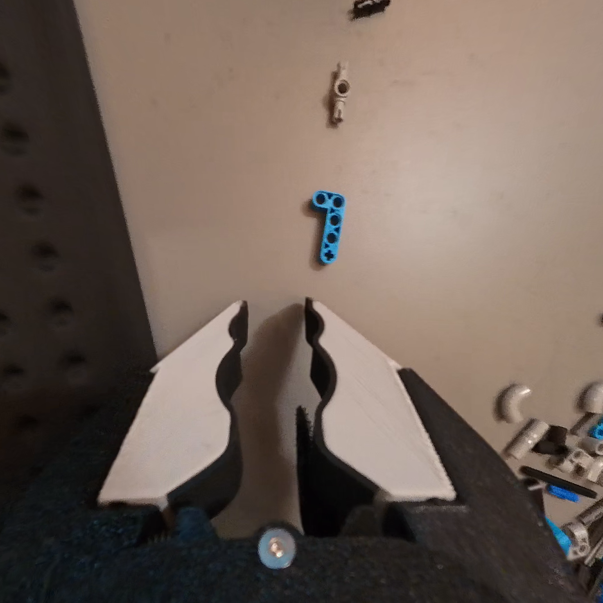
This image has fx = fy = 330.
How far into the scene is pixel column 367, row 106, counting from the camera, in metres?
0.168 m.
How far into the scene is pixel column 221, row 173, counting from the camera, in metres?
0.156 m.
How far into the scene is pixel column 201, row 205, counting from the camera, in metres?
0.155 m.
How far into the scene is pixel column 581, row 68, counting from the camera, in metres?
0.186 m.
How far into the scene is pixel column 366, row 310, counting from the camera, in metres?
0.167 m.
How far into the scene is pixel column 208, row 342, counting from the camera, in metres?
0.103 m.
